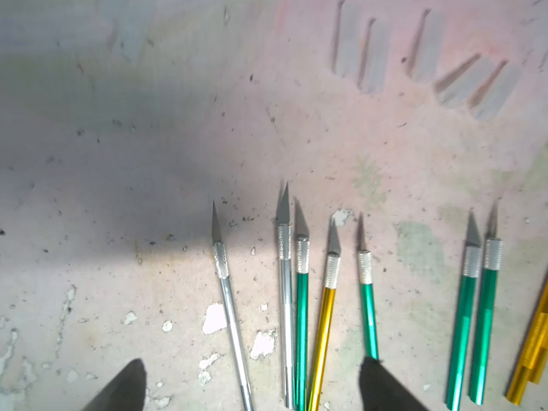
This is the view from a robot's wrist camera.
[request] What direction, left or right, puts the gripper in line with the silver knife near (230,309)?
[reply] left
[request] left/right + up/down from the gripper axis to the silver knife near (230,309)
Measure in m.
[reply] left: 0.014m, down: 0.037m
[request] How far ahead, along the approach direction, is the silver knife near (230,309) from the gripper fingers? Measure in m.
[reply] 0.059m
